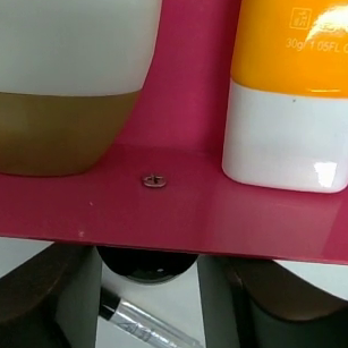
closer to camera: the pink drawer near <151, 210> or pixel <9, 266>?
the pink drawer near <151, 210>
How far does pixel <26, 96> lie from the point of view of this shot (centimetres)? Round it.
around 10 cm
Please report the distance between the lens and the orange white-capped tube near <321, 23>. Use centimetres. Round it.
around 9 cm
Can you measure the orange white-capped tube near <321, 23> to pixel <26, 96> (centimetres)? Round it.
around 7 cm
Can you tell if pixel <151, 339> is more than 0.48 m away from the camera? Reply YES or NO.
NO
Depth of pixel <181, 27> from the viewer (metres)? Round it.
around 0.11 m
